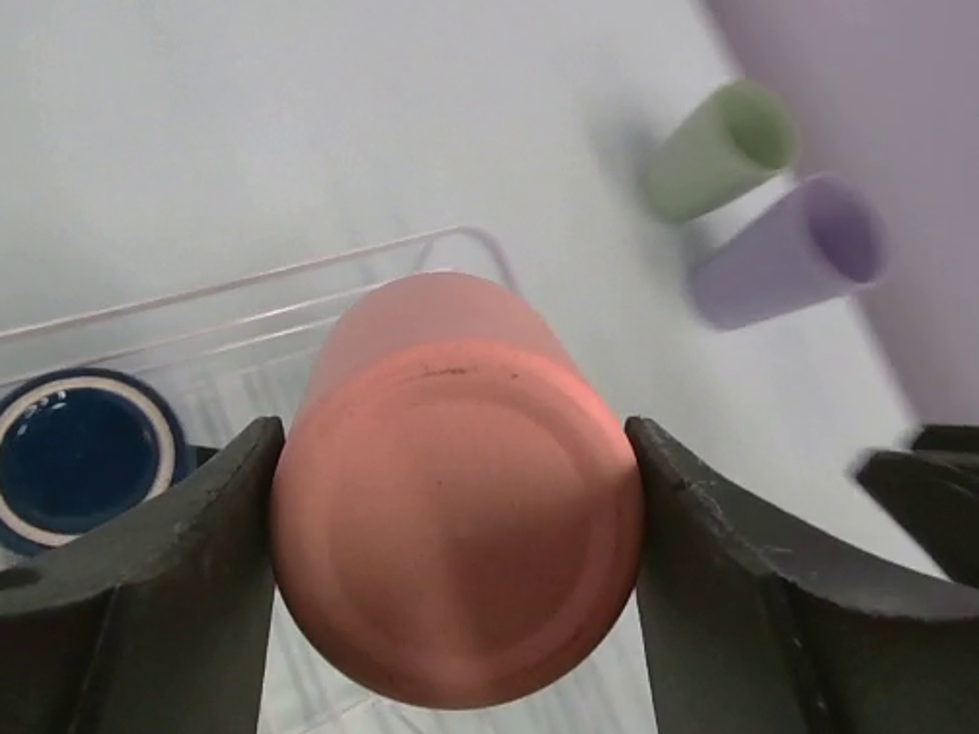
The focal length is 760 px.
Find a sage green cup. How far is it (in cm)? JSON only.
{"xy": [723, 150], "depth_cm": 53.2}
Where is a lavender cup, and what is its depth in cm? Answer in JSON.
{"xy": [791, 250], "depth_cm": 50.6}
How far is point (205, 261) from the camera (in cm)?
46.0
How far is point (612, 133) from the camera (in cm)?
63.5
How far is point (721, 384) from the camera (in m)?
0.595
